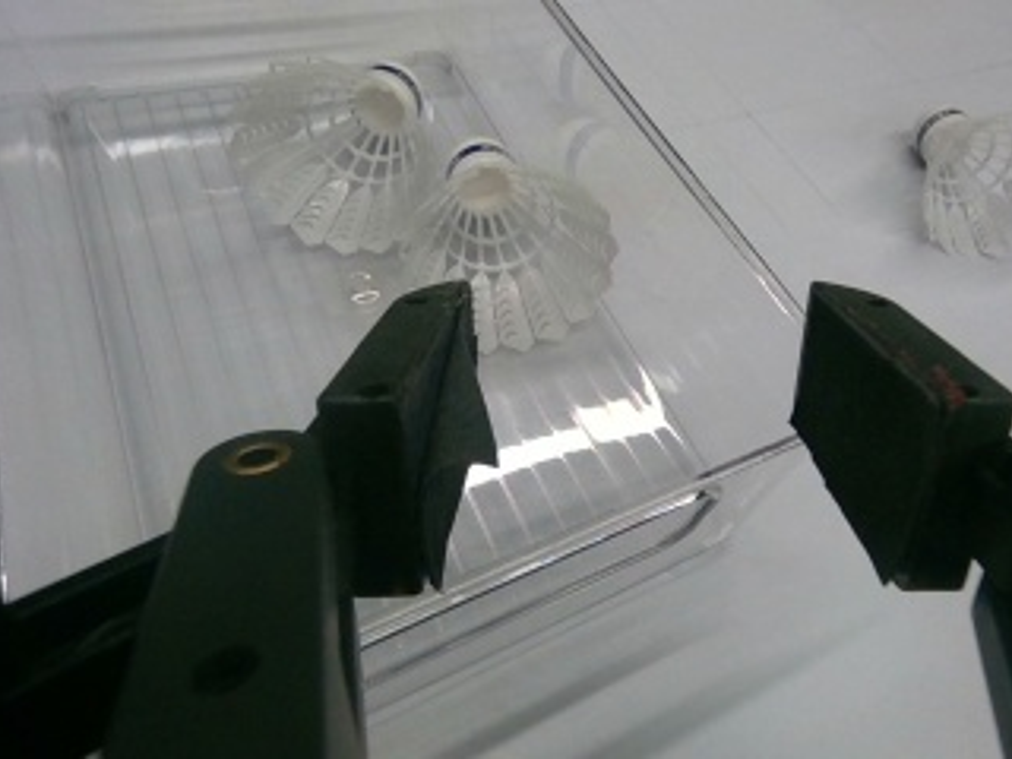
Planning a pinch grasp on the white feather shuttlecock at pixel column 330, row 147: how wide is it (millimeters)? Probably around 71 millimeters.
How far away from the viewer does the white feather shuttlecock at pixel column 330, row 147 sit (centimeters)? 24.8 centimeters from the camera.
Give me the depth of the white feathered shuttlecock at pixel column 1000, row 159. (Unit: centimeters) Depth: 30.1 centimeters.
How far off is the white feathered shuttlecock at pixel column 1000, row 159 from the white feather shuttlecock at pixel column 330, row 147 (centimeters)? ~27.9 centimeters
